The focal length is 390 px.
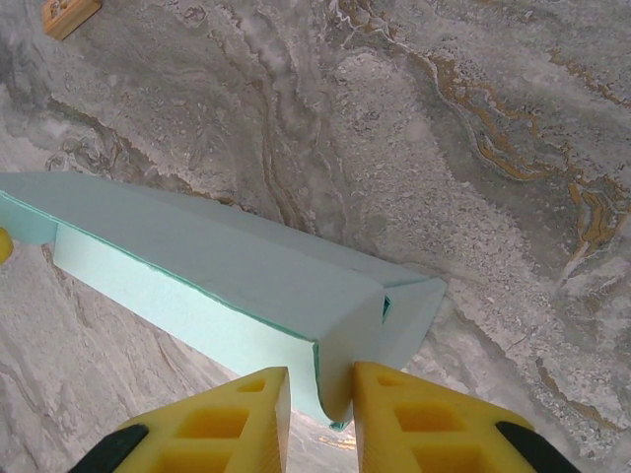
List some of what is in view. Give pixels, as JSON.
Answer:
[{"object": "small wooden block", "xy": [69, 12]}]

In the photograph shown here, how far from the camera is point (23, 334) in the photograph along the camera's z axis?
35.1 centimetres

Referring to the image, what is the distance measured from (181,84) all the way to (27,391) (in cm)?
30.5

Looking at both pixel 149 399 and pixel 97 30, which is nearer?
pixel 149 399

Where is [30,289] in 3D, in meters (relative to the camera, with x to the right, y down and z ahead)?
(-0.265, 0.048, 0.352)

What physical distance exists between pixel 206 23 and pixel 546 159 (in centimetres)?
24.5

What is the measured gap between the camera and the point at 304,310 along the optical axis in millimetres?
89

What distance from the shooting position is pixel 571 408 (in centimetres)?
16.9

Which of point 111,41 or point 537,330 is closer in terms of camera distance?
point 537,330

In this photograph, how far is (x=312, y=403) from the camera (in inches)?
3.53

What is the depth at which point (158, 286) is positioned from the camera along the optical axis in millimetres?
127

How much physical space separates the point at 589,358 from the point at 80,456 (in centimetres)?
36.1

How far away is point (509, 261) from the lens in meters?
0.184

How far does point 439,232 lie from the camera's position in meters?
0.199

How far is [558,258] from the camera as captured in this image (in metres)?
0.175

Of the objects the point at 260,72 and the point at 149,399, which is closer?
the point at 260,72

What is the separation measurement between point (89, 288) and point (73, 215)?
0.218 m

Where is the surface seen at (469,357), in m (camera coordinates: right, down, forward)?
(0.075, 0.059, 0.188)
